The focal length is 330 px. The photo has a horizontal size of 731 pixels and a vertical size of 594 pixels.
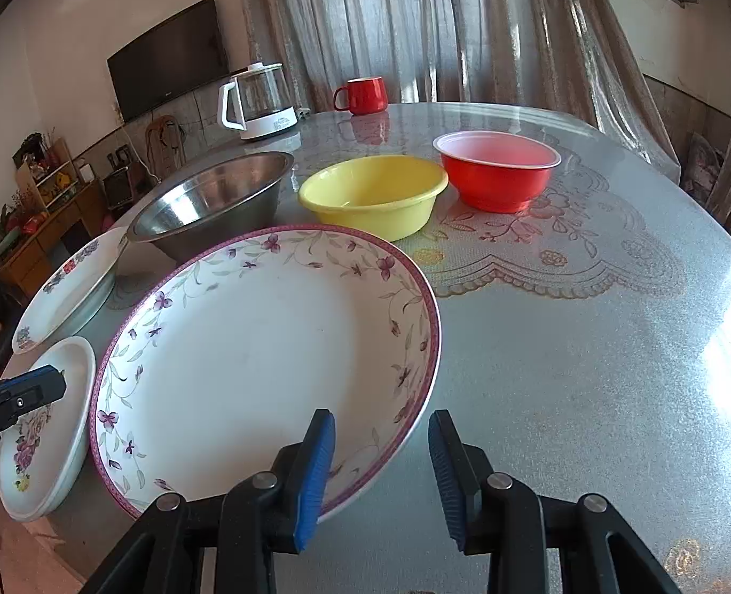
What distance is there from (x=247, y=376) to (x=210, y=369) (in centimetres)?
2.7

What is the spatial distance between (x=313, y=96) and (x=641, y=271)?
196.4 centimetres

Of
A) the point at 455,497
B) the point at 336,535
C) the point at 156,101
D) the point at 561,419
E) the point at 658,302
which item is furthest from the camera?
the point at 156,101

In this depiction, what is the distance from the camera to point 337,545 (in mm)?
100

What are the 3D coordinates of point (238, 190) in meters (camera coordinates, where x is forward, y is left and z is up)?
(0.316, 0.133, 0.114)

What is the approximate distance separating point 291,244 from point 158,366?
12.4cm

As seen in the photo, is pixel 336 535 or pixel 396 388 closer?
pixel 336 535

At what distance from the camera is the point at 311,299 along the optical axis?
0.199 metres

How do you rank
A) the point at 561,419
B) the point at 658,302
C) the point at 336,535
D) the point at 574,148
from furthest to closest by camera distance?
the point at 574,148 → the point at 658,302 → the point at 561,419 → the point at 336,535

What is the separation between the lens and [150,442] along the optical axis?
13.6cm

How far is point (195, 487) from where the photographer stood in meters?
0.118

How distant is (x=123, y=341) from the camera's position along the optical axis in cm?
17.4

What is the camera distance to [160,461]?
128 mm

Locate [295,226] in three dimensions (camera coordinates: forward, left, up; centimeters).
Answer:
(22.6, 5.0, 5.0)

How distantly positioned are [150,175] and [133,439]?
259.0 centimetres

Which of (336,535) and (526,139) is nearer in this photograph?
(336,535)

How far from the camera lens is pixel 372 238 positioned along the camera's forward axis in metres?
0.199

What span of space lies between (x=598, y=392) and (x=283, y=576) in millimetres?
169

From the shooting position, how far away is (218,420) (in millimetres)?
145

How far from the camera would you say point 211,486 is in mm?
119

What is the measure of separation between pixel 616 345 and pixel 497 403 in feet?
0.287

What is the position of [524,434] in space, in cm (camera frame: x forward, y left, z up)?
(12.3, -7.0, -6.0)

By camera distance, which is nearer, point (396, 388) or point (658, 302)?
point (396, 388)
